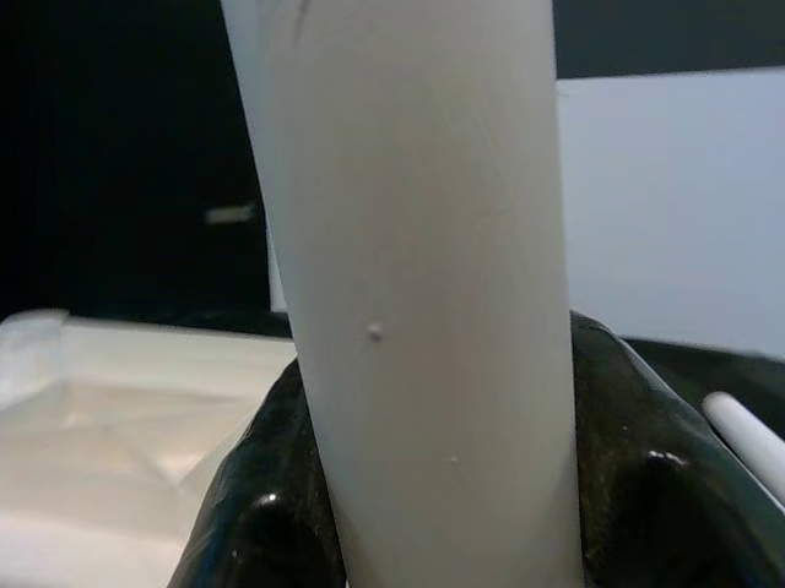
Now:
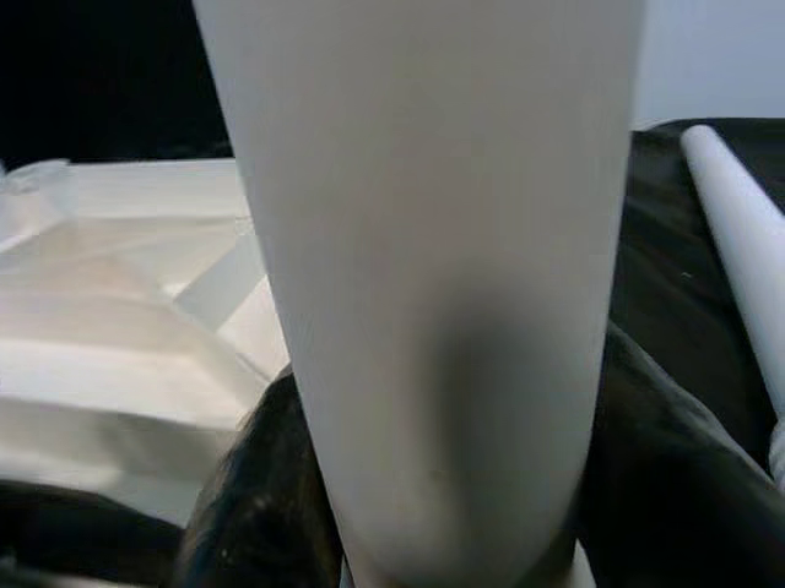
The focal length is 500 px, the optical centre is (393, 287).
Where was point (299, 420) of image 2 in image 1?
on the gripper
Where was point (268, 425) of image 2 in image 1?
on the gripper
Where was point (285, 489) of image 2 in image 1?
on the gripper
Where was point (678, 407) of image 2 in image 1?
on the gripper
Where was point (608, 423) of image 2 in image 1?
on the gripper
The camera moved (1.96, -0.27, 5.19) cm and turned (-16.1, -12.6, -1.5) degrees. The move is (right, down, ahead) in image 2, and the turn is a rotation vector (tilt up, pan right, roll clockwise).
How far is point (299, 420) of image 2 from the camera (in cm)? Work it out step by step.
Match in image 1: it moves with the camera, so can't triangulate
Depth ≈ 6.3 cm
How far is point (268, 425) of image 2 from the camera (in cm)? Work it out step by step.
Match in image 1: it moves with the camera, so can't triangulate
Depth ≈ 6.3 cm
